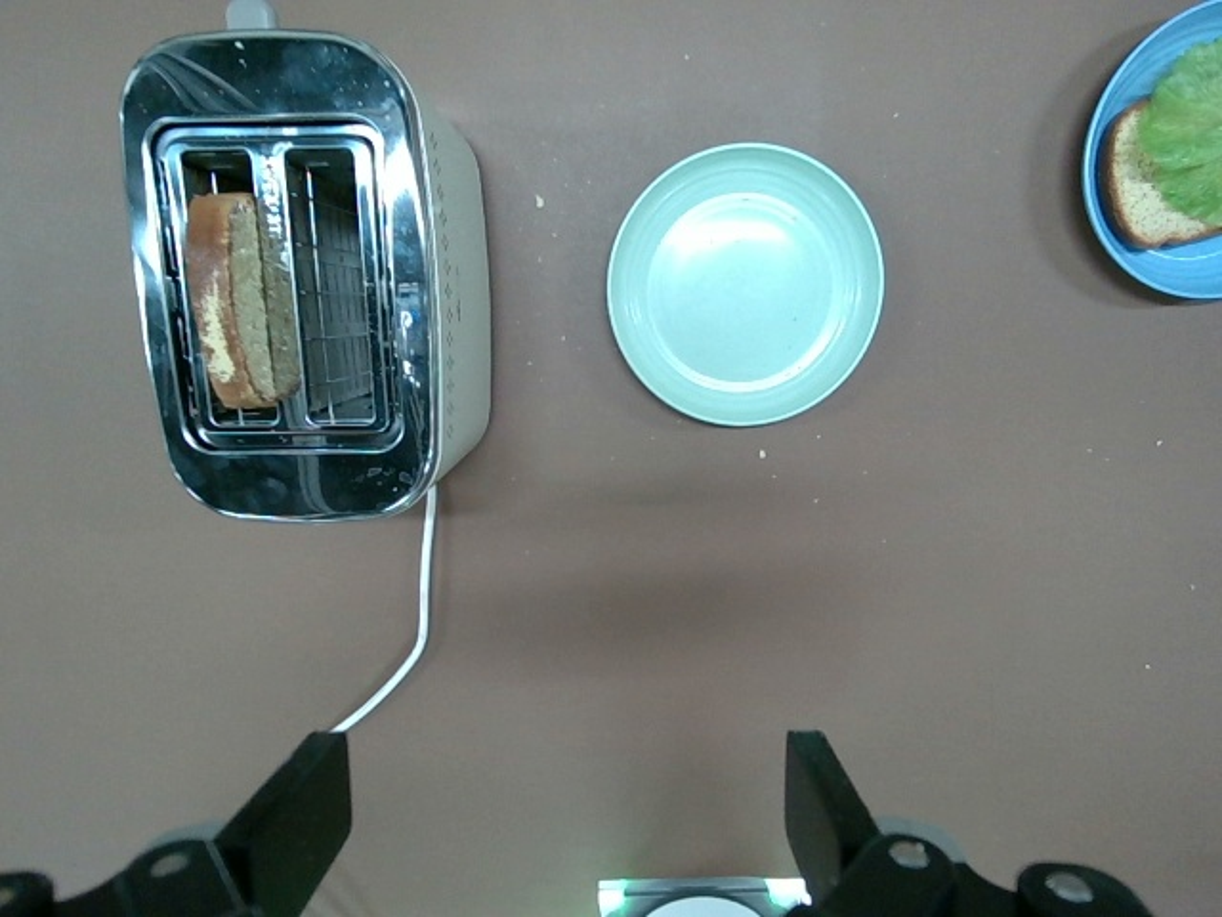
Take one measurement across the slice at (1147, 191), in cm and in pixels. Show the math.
Physical span ≈ 9.6 cm
Edges: (1110, 129), (1177, 242)
Apparent span = sqrt((1177 - 1110)^2 + (242 - 129)^2) = 131 px
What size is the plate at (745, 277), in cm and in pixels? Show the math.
Physical span ≈ 19.8 cm
Edges: (745, 144), (745, 425)
Apparent span = 425 - 144 = 281 px
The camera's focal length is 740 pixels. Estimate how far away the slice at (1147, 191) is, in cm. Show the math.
Distance = focal length * physical span / apparent span = 740 * 9.6 / 131 = 54.2 cm
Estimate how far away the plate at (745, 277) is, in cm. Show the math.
Distance = focal length * physical span / apparent span = 740 * 19.8 / 281 = 52.1 cm
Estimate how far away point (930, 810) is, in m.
0.65
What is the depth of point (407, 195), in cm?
36.9
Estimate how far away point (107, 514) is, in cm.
59.2
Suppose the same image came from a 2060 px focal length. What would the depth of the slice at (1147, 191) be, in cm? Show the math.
Distance = focal length * physical span / apparent span = 2060 * 9.6 / 131 = 151.0 cm
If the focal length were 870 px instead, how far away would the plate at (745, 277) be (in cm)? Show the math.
Distance = focal length * physical span / apparent span = 870 * 19.8 / 281 = 61.3 cm
